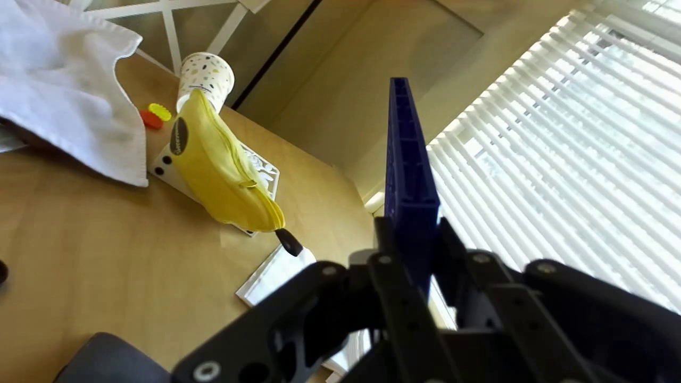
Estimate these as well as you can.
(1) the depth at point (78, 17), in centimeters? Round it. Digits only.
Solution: 52
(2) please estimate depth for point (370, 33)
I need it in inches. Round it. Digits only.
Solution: 50
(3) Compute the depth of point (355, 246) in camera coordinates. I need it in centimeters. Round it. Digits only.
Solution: 71
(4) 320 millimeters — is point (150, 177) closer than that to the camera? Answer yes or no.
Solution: no
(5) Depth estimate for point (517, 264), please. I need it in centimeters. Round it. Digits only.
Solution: 67
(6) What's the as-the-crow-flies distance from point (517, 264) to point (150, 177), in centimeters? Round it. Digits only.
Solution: 58
